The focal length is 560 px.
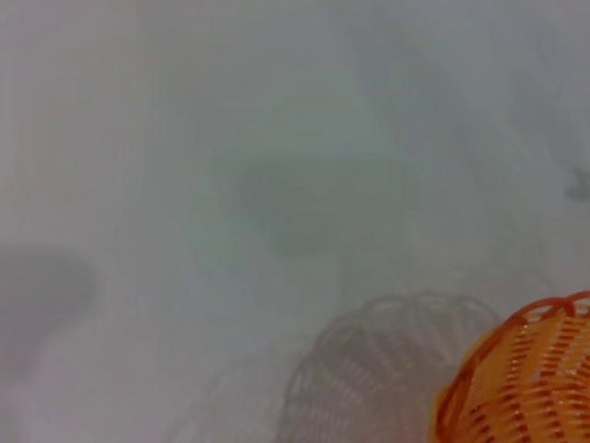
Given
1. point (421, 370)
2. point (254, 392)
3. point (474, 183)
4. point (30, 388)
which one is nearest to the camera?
point (30, 388)

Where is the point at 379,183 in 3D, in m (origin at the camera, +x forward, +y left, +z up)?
(0.311, -0.050, 0.023)

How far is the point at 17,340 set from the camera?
0.647 feet

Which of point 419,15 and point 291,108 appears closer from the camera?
point 291,108

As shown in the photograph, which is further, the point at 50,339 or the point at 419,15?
the point at 419,15

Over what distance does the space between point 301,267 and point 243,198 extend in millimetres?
42

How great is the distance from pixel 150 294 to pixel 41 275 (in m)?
0.040

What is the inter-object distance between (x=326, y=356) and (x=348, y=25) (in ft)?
0.666

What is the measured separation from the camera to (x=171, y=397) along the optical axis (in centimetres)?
21.5

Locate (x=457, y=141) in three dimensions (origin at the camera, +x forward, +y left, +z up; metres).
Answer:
(0.357, -0.107, 0.052)

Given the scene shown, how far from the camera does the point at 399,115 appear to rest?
0.338 meters

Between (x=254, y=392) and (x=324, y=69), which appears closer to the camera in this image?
(x=254, y=392)

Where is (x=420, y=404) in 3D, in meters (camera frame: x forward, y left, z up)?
(0.271, -0.063, -0.086)

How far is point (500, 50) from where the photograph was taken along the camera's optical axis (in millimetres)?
418

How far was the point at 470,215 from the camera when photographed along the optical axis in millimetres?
338

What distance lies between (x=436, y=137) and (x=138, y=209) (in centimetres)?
19.7

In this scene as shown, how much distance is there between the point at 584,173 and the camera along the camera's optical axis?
0.414 metres

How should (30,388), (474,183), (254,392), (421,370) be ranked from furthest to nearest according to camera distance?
1. (474,183)
2. (421,370)
3. (254,392)
4. (30,388)

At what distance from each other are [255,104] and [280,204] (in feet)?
0.180

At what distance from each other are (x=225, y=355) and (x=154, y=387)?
31 millimetres

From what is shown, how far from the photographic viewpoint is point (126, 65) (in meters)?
0.258

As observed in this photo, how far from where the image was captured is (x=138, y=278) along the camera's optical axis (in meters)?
0.225

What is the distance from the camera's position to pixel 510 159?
37.7cm
